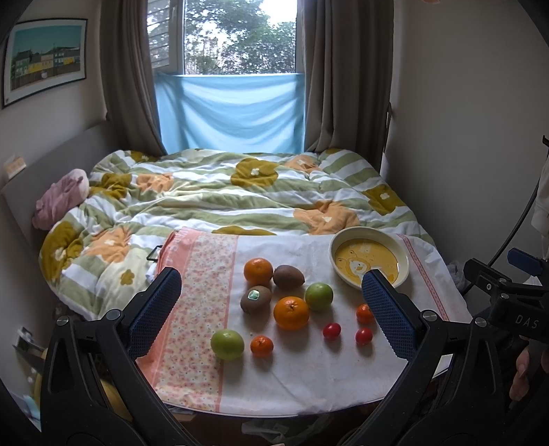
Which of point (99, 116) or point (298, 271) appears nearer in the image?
point (298, 271)

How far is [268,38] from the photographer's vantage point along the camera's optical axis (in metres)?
1.09

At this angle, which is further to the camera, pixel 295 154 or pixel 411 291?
pixel 295 154

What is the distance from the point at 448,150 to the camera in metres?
0.75

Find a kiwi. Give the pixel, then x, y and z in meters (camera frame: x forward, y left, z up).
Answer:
[288, 276], at (0.392, -0.026, -0.100)

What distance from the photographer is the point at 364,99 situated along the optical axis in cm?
118.6

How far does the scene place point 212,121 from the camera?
143.0 cm

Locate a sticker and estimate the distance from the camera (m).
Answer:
(254, 294), 0.358 m

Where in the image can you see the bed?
(239, 191)

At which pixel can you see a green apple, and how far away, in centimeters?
(319, 297), 35.1 centimeters

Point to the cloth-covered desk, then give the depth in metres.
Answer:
(308, 378), 0.267 metres

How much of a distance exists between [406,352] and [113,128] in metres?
1.85

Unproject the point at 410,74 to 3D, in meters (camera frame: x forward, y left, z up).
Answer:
(0.879, -0.857, 0.904)

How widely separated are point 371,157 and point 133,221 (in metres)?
1.59

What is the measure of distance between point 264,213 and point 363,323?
24.18 inches

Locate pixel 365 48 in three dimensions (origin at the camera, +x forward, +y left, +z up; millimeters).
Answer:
(945, -600, 1120)

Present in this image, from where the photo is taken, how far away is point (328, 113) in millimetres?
1159

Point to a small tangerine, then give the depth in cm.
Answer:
[262, 345], 29.0 cm

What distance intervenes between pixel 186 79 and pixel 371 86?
4.343 ft

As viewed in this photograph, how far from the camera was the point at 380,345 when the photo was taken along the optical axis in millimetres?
302

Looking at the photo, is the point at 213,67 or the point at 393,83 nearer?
the point at 393,83

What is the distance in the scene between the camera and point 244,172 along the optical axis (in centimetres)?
110.6

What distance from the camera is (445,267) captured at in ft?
1.24
